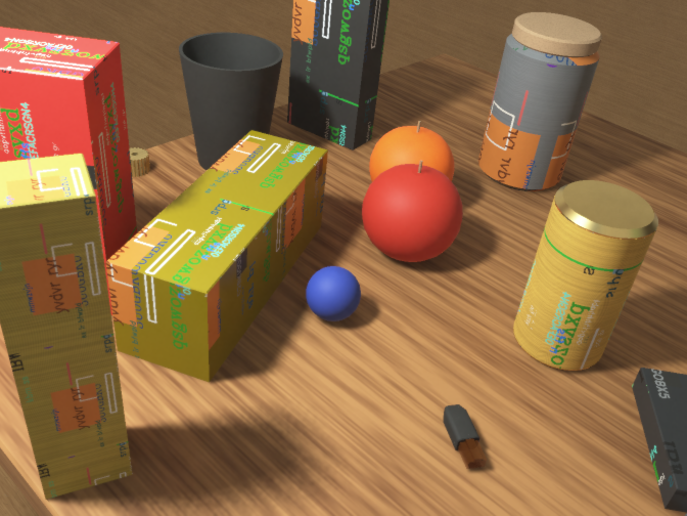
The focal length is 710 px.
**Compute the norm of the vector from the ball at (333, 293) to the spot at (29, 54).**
240 mm

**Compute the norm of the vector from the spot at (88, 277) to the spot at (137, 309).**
136 mm

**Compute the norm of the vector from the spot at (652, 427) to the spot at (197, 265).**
304 mm

